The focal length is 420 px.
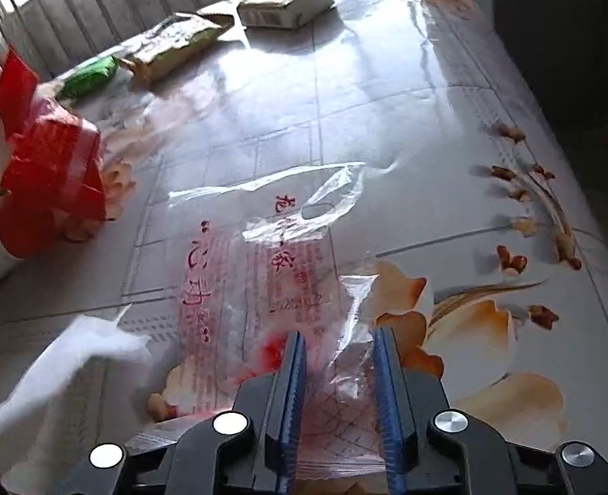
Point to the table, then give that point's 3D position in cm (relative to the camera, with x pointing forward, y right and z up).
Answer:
(402,104), at (20.3, 5.0, 7.5)

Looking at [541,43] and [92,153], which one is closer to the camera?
[92,153]

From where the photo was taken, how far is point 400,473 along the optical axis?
68 millimetres

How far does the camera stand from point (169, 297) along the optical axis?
171 mm

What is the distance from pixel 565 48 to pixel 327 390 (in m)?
0.840

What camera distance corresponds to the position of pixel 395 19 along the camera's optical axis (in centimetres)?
27.0

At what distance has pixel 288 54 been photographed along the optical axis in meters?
0.277

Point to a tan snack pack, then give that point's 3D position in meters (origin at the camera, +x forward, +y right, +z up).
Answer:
(177, 44), at (0.317, -0.113, 0.174)

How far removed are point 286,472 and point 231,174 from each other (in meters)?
0.162

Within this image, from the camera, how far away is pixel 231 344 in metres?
0.148

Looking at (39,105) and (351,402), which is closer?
(351,402)

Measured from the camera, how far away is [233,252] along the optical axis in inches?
6.85

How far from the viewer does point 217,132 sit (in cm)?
23.7

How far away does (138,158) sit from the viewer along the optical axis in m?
0.249

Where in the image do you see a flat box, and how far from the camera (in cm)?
[284, 4], 28.5 cm

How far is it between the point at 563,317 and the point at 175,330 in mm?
144

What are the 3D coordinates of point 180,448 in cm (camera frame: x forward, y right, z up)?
(7.1, -2.5, -3.8)

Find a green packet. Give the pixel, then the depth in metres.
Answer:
[89, 77], 0.354 metres

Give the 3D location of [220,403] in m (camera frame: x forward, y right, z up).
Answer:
(0.135, -0.030, -0.054)

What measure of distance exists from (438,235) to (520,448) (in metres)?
0.092

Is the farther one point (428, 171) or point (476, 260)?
point (428, 171)
